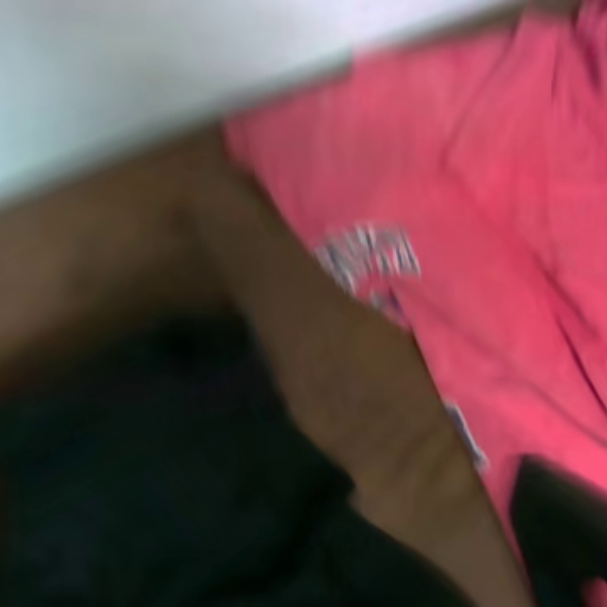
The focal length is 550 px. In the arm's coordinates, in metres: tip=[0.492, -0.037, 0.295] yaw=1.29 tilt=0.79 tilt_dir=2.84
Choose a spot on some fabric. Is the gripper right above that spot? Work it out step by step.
Fabric: at (484, 176)
Where the gripper would land: (245, 508)
Gap right in the picture ≈ 0.193 m
Gap up in the picture ≈ 0.254 m
Picture right, in the arm's axes = (cos(yaw), sin(yaw)) = (cos(1.29), sin(1.29)) = (0.277, 0.961)
Picture up, in the arm's axes = (-sin(yaw), cos(yaw)) = (-0.961, 0.277)
Move = gap right × picture right + gap up × picture up = 0.193 × (0.277, 0.961) + 0.254 × (-0.961, 0.277) = (-0.191, 0.256) m
Target = tip + move = (0.492, -0.037) + (-0.191, 0.256) = (0.301, 0.219) m
Distance to move = √((-0.191)² + 0.256²) = 0.319 m
Lined up (within 0.02 m)? 0.319 ≥ 0.02, so no
